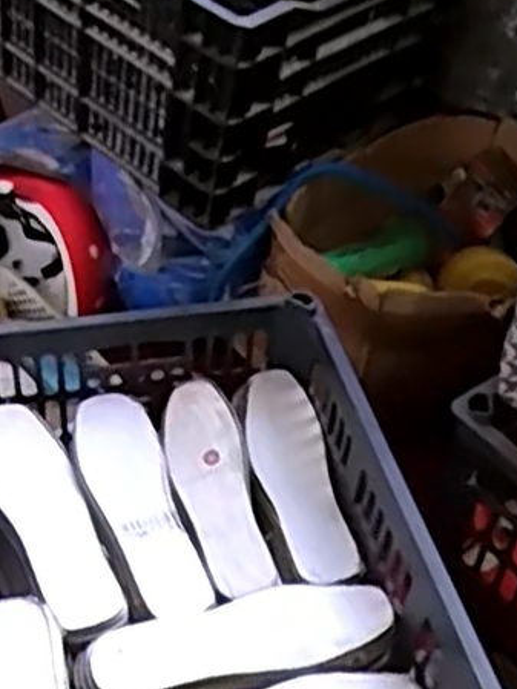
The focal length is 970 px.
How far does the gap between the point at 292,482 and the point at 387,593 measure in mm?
137

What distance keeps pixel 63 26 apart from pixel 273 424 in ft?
1.51

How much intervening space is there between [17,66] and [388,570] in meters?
0.67

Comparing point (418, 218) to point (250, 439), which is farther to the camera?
point (418, 218)

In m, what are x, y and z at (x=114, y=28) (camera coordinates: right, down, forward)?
(-0.139, -0.304, 0.921)

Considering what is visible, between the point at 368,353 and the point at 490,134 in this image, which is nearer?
the point at 368,353

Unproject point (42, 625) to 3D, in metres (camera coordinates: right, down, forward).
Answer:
(-0.155, 0.201, 0.702)

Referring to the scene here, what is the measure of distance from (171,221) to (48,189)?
206 mm

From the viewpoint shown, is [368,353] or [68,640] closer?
[68,640]

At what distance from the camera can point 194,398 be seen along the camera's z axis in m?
0.91

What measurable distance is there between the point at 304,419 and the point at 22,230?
50.1 cm

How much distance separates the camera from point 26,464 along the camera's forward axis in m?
0.86

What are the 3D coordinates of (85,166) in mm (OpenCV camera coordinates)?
(-210, -216, 1168)

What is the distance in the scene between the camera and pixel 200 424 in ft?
2.92

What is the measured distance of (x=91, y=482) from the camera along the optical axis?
82.6cm

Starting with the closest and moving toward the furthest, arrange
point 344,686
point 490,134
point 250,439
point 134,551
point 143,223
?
point 344,686
point 134,551
point 250,439
point 143,223
point 490,134

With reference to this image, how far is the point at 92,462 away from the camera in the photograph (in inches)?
33.09

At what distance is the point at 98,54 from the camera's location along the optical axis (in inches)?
37.86

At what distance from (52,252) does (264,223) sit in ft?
1.11

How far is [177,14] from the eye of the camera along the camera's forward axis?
2.749 ft

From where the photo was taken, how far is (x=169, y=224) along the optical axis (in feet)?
3.47

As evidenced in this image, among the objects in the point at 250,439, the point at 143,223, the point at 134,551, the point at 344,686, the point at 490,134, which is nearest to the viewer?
the point at 344,686

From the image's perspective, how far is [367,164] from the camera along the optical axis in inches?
43.50
